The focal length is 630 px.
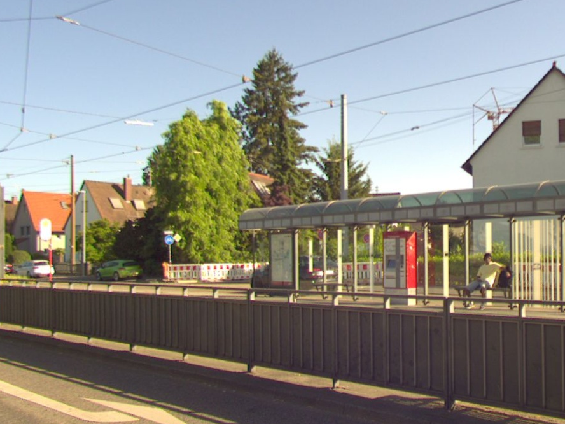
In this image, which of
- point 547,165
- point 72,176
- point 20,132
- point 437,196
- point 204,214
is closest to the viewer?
point 437,196

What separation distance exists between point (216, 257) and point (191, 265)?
6.22ft

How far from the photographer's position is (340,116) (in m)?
36.4

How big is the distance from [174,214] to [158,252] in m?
7.20

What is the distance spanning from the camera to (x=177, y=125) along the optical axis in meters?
46.3

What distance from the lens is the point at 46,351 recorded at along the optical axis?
35.7ft

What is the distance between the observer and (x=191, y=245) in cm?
4536

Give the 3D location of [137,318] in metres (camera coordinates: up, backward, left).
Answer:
(-1.48, -9.45, 2.01)

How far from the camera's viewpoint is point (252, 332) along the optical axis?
7.39m

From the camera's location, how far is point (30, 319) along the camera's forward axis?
12582 millimetres

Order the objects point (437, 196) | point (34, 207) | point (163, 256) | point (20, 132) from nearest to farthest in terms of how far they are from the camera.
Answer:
1. point (437, 196)
2. point (20, 132)
3. point (163, 256)
4. point (34, 207)

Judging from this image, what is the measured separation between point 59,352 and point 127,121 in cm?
2755

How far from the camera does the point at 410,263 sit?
56.0 feet

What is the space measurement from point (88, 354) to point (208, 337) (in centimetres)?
263

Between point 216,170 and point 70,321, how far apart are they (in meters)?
36.3

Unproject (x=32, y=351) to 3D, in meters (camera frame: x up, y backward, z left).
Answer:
(-2.17, -10.81, 3.88)

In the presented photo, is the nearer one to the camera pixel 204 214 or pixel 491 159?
pixel 491 159

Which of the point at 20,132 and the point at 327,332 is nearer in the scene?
the point at 327,332

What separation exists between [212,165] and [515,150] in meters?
22.2

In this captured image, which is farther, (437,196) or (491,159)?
(491,159)

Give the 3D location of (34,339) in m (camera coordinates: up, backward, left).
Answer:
(-2.13, -11.61, 4.14)

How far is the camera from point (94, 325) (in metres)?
10.6

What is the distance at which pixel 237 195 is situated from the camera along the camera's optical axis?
49483 mm
